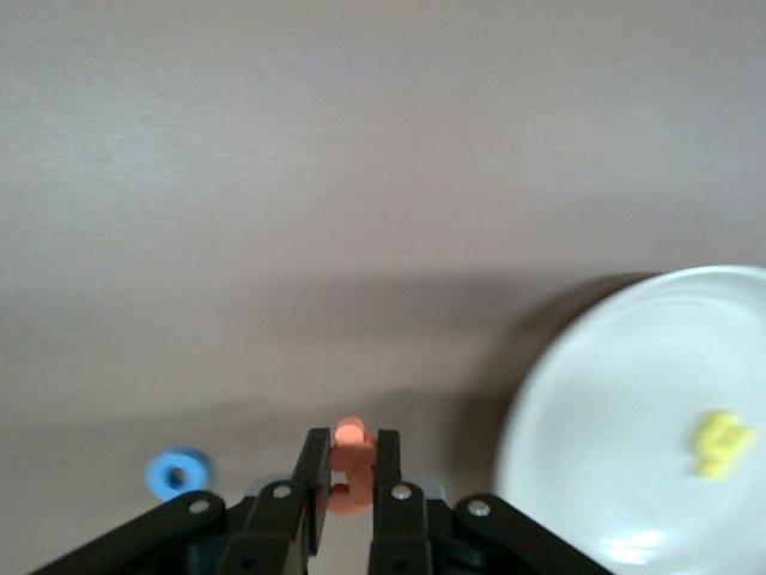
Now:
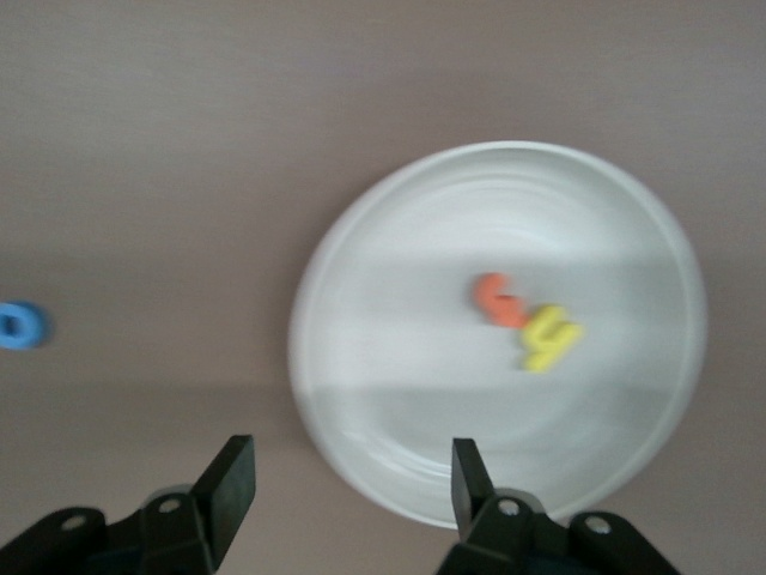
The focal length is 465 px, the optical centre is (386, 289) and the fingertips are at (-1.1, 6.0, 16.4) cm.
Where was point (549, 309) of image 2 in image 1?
[723, 415]
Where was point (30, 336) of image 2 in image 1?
[194, 486]
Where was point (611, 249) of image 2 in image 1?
out of view
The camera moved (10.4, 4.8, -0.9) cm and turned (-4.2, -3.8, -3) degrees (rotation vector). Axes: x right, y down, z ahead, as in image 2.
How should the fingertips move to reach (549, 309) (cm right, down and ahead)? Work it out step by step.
Match in image 1: (723, 415)
Lens distortion: small
Corrected for the turn = (723, 415) rotated by (4.2, 3.8, 3) degrees = (759, 403)
Parallax in x = 759 - 549 = 210 px
Pixels from centre = 759 - 386 = 373 px
Depth = (focal length * move right - pixels from centre * move ahead) / parallax = (465 * 10.4 - 373 * (-0.9)) / 210 = (4836 - (-335.7)) / 210 = 5171.7 / 210 = 24.6 cm
Right of the camera = (x - centre x) * depth / focal length = (549 - 386) * 24.6 / 465 = 8.6 cm
Down from the camera = (y - centre y) * depth / focal length = (309 - 289) * 24.6 / 465 = 1.1 cm
Offset = (right, down, depth) - fingertips = (8.6, 1.1, 24.6) - (-1.1, 6.0, 16.4) = (9.7, -4.9, 8.2) cm
If I closed now, would that point be between the fingertips? no
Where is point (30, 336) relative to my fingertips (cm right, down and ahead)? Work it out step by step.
Match in image 1: (194, 486)
Lens distortion: small
Corrected for the turn = (194, 486) rotated by (4.2, 3.8, 3) degrees = (225, 434)
Parallax in x = 225 - 30 = 195 px
Pixels from centre = 225 - 386 = -161 px
Depth = (focal length * move right - pixels from centre * move ahead) / parallax = (465 * 10.4 - (-161) * (-0.9)) / 195 = (4836 - 144.9) / 195 = 4691.1 / 195 = 24.1 cm
Right of the camera ≈ -18.7 cm
Down from the camera ≈ 2.5 cm
Offset = (right, down, depth) - fingertips = (-18.7, 2.5, 24.1) - (-1.1, 6.0, 16.4) = (-17.6, -3.5, 7.7) cm
If I closed now, would that point be between the fingertips? no
